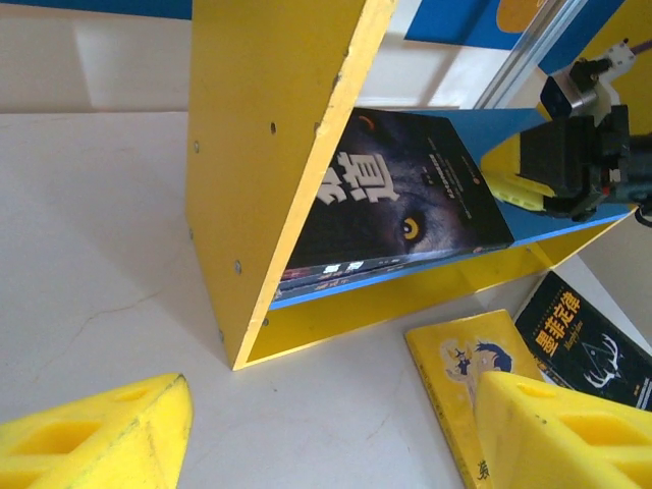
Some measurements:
Q1. To find the yellow book at (453, 351) in a copy of this photo flipped top-to-bottom, should you look on the right or left?
A1. right

Q2. Is a small leftward camera yaw a good way to centre the yellow book at (453, 351)?
A2. no

